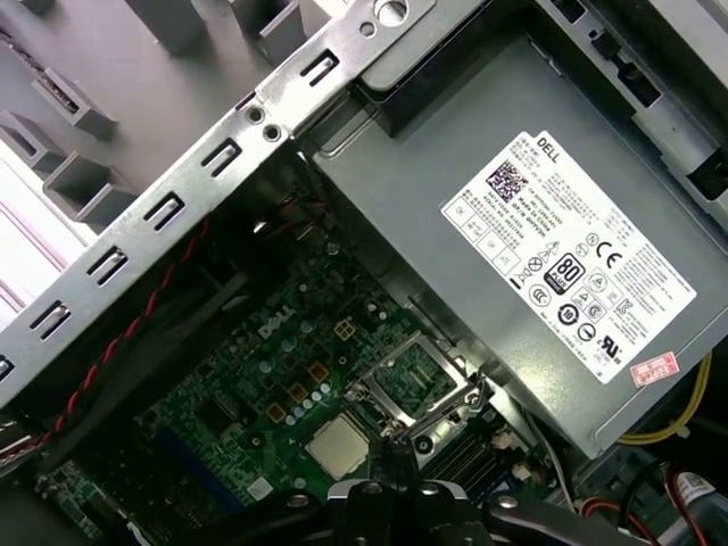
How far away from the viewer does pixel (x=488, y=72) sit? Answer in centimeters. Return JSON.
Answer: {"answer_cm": 14.2}
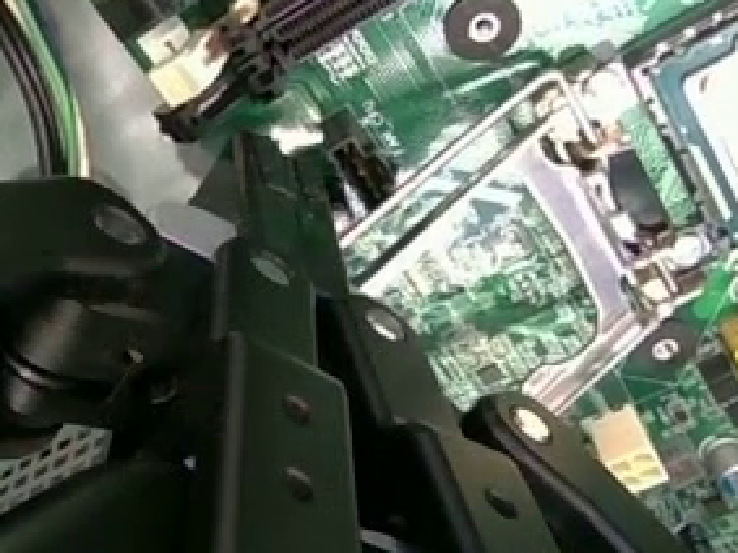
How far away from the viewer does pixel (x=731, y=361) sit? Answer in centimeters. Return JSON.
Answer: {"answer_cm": 20.8}
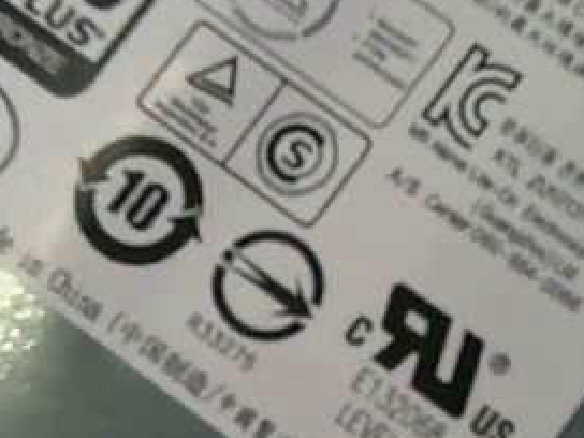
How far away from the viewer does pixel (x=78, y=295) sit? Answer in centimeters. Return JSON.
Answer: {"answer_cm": 4.6}
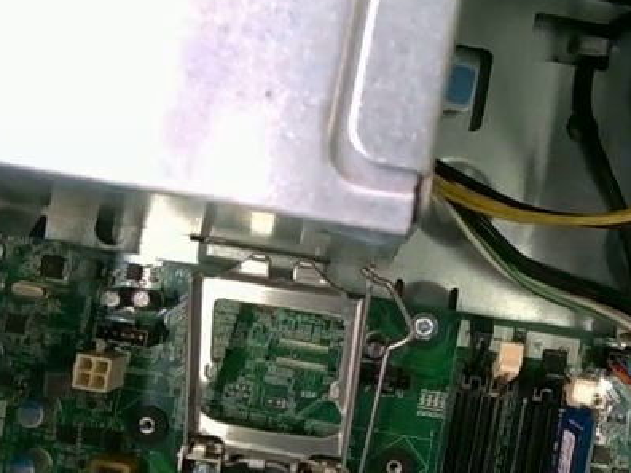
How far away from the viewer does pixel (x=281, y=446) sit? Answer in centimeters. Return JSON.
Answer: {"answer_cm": 18.3}
